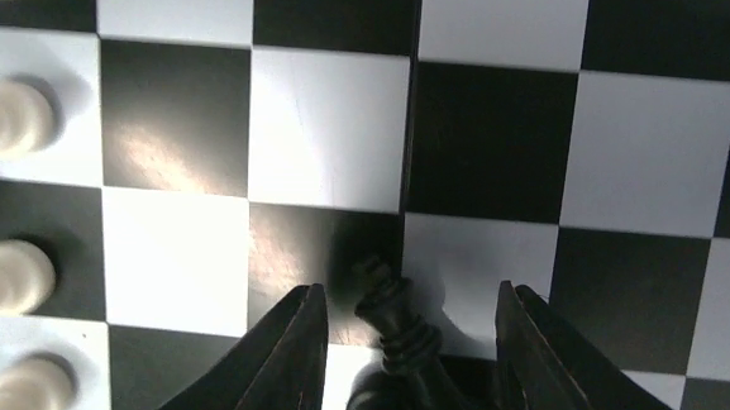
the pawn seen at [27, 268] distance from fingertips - 8.1 cm
